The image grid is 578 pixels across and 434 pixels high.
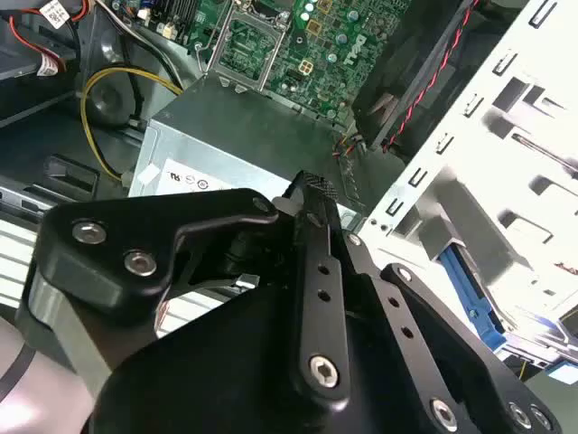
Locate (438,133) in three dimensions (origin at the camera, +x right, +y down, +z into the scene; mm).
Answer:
(77, -41, 182)

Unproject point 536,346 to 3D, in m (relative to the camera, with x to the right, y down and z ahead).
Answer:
(0.203, 0.108, 0.289)

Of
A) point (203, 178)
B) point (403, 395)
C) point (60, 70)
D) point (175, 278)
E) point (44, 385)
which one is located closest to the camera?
point (403, 395)

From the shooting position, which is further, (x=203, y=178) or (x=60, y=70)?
(x=60, y=70)

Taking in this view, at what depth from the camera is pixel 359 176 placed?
0.275 m

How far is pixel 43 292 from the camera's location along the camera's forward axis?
0.073 m

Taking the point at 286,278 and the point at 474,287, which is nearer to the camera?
the point at 286,278

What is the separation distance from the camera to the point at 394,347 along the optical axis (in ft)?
0.265

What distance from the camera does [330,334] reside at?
2.96 inches

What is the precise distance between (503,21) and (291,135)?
0.160 meters

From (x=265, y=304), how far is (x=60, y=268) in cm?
4.5

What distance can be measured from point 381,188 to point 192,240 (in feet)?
0.607

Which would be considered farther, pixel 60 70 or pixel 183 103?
pixel 60 70

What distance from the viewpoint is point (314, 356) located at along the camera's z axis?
68 mm

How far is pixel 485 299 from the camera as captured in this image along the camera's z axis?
307 mm

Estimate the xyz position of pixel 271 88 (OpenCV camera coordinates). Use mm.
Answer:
(-15, -115, 325)

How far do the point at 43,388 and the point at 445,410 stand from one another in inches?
18.51

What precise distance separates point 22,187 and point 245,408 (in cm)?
23.7

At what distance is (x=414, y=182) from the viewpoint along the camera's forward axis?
0.650 feet

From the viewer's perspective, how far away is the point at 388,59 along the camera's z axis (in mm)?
239

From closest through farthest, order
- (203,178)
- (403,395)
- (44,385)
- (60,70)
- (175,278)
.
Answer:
(403,395), (175,278), (203,178), (60,70), (44,385)

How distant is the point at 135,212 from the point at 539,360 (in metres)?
0.350

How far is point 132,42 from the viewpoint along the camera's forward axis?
314mm
